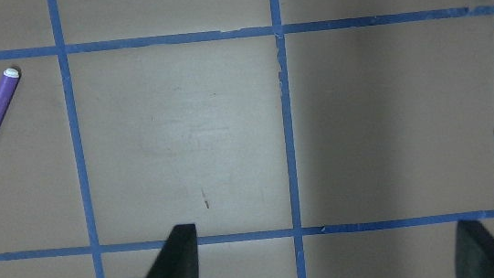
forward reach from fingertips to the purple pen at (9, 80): 306 mm.
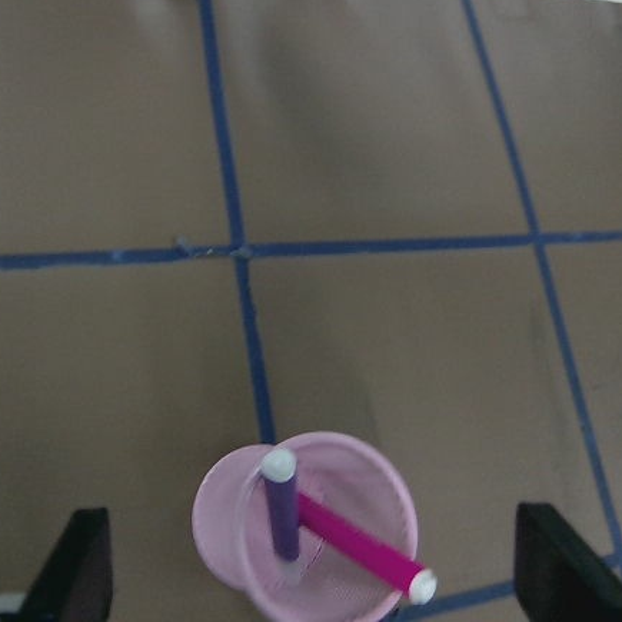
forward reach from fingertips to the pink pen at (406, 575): 121 mm.
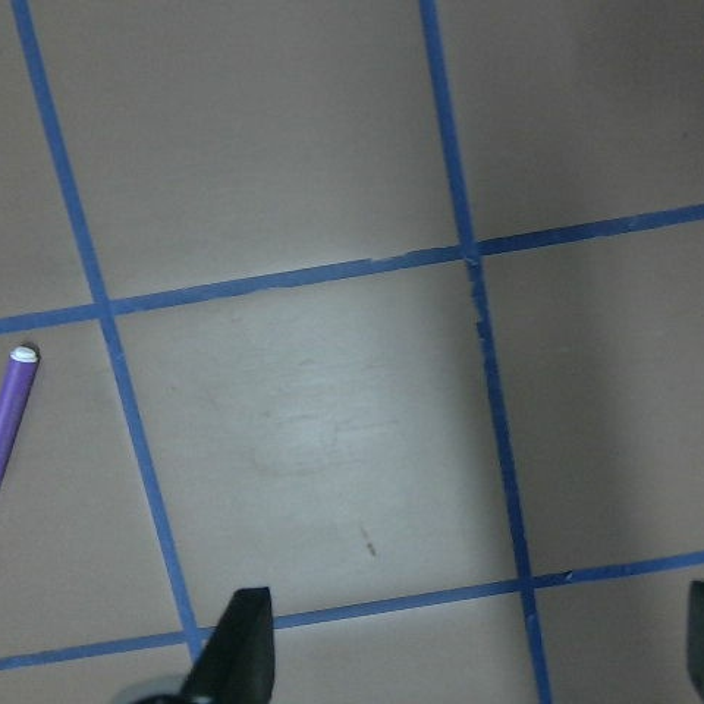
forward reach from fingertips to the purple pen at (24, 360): 239 mm.
